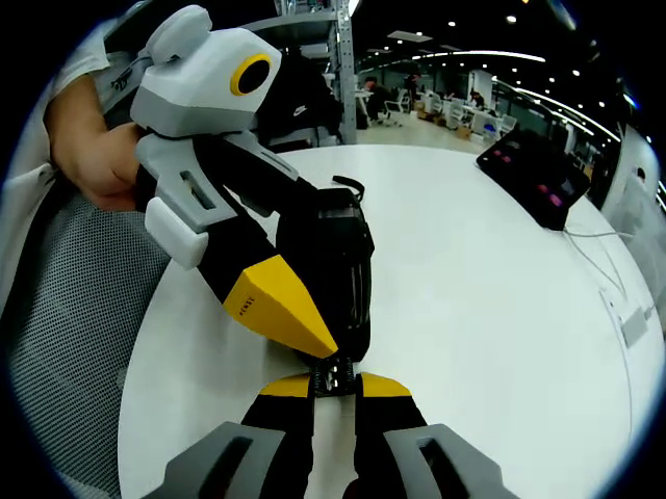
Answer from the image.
Which one's further back, pixel (452, 107) or pixel (344, 361)?
pixel (452, 107)
quick q: pixel (471, 126) under 200 inches from the cam?
yes
Which is nearest the camera out of pixel (301, 316) and pixel (177, 348)?
pixel (301, 316)
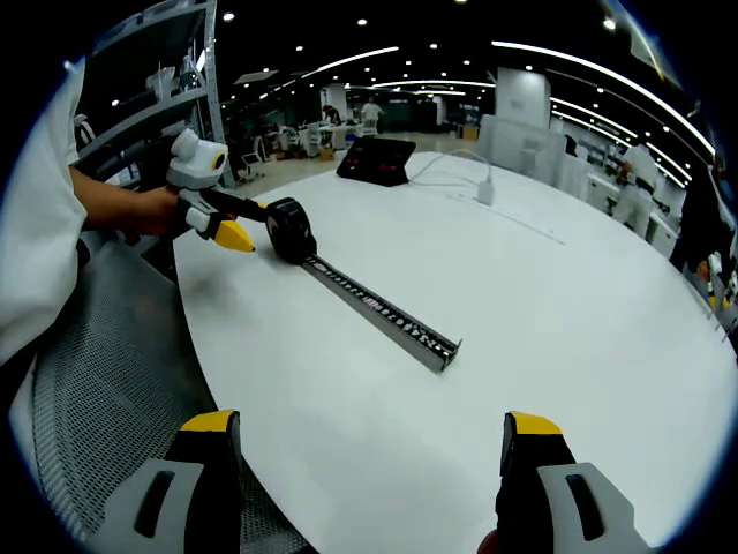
Which one's further back, pixel (540, 272) or pixel (388, 483)?
pixel (540, 272)
quick q: pixel (287, 358) under 5.9 inches from the cam?
no
Which is nearest the camera out of pixel (211, 335) and pixel (287, 94)?
pixel (211, 335)
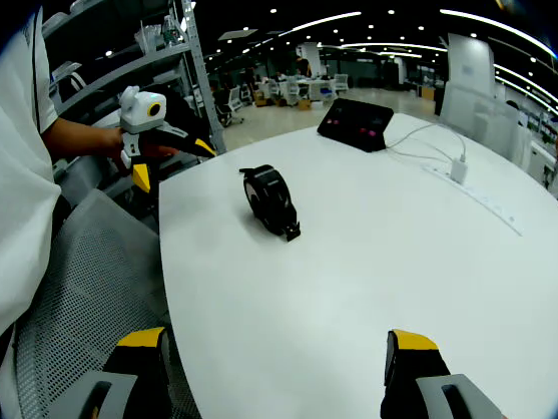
Which one's further back, pixel (261, 288) or pixel (233, 388)?
pixel (261, 288)
quick q: pixel (455, 242) under 16 inches from the cam?
yes
Which is nearest the camera out of pixel (171, 224) and pixel (174, 316)?
pixel (174, 316)
